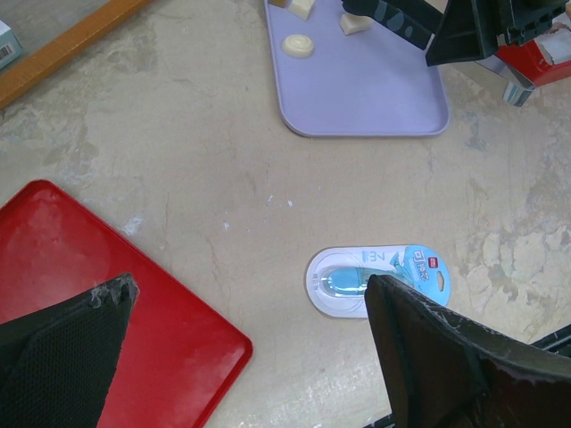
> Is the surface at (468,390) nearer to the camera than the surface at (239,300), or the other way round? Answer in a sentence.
That's the surface at (468,390).
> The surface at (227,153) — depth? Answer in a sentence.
It's 39.6 cm away.
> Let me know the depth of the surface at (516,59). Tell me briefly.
50.0 cm, roughly.
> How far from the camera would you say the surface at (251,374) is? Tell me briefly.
34.8 cm, roughly.
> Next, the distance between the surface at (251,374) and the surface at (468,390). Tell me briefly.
Roughly 29.5 cm.
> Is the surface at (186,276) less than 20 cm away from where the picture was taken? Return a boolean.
false
